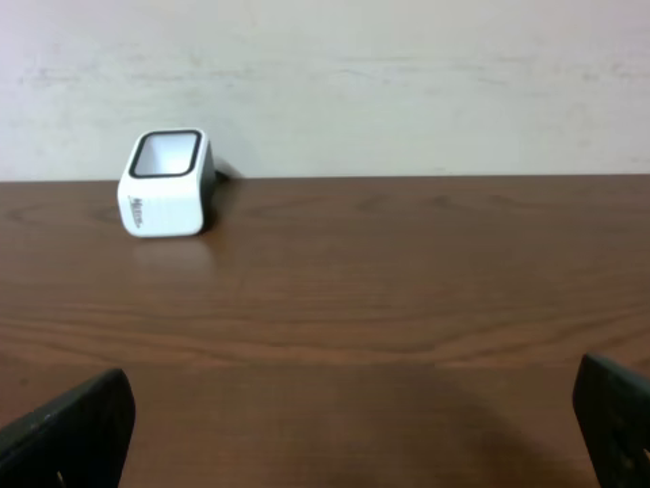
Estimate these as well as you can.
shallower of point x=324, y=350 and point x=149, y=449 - Point x=149, y=449
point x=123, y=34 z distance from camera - 21.6 inches
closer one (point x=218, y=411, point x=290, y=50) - Point x=218, y=411
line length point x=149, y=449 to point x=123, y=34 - 19.4 inches
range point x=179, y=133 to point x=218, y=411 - 13.7 inches
